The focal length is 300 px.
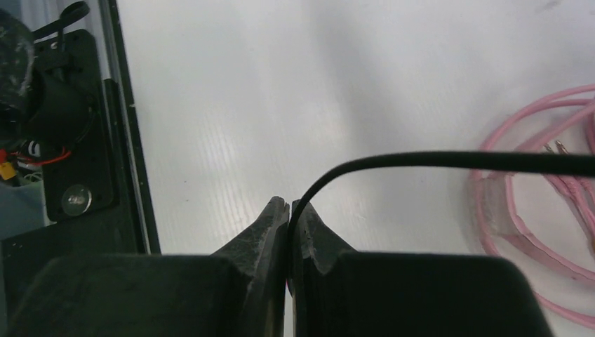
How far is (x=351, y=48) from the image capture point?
0.302 metres

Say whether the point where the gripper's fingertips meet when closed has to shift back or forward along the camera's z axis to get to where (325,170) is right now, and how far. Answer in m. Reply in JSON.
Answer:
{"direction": "forward", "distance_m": 0.133}

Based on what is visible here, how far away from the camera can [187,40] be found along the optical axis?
32.2 cm

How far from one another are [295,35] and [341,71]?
63 mm

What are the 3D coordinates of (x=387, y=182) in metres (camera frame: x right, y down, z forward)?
(0.084, 0.014, 0.275)

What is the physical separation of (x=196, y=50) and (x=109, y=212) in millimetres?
185

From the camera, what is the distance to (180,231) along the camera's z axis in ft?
0.934

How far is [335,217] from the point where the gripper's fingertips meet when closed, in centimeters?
13.3

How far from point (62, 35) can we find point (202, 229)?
0.263m

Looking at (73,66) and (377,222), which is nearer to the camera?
(377,222)

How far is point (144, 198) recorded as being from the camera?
29.4 centimetres

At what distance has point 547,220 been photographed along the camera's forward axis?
10.08 inches

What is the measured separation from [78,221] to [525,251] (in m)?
0.397

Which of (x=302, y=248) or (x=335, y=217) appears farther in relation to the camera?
(x=335, y=217)

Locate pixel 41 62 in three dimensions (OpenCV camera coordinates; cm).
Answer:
(-26.9, -11.2, 31.8)

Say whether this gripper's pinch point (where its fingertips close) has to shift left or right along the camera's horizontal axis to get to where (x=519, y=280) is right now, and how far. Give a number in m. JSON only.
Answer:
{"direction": "right", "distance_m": 0.027}

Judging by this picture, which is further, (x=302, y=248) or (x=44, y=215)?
(x=44, y=215)

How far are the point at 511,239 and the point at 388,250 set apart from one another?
96 millimetres

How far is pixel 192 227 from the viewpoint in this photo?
0.284m

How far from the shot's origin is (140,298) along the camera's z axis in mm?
31

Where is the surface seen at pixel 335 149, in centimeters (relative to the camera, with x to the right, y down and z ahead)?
(3.7, -1.6, 28.5)

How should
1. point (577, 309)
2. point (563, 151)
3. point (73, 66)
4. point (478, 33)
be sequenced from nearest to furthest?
point (577, 309) < point (563, 151) < point (478, 33) < point (73, 66)

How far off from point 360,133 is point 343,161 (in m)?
0.031

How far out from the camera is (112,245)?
284mm

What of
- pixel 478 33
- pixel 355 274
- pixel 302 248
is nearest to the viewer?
pixel 355 274

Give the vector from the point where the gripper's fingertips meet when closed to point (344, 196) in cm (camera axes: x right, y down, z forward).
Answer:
(4.7, 0.8, 12.7)

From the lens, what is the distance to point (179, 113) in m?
0.307
